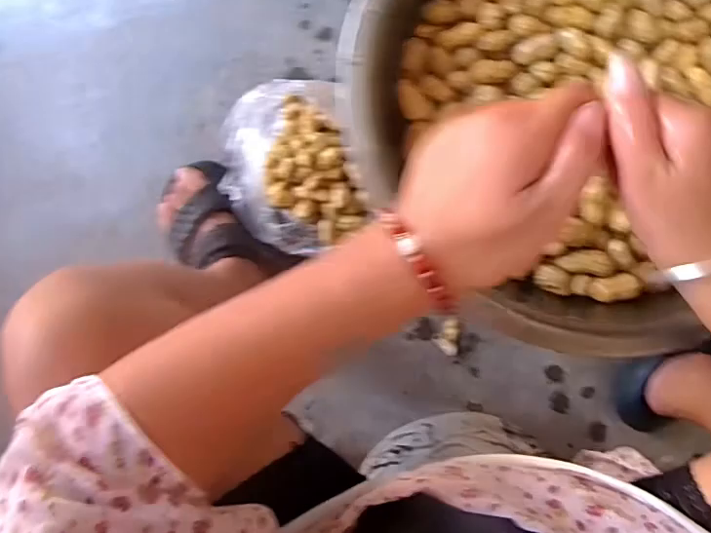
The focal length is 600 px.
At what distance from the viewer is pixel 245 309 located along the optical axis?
0.905ft

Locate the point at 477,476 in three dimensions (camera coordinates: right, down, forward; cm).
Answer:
(7.4, 13.4, 36.3)

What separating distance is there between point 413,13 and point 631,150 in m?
0.209

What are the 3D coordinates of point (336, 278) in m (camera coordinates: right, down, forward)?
(-0.008, 0.005, 0.271)

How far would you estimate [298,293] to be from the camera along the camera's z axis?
0.894 ft

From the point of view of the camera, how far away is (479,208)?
0.254 m

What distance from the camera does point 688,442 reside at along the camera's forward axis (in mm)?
690

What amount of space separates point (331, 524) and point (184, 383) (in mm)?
159

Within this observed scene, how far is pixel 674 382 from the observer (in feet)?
2.080

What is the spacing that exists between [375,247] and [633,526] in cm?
25.2

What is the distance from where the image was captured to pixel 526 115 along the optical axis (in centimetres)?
24.7

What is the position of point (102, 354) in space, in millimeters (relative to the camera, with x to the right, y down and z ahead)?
(-146, 47, 320)

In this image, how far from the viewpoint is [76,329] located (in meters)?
0.311

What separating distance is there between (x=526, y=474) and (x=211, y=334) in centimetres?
22.8

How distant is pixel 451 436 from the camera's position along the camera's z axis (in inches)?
26.81

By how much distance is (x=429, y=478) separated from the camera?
1.174 feet
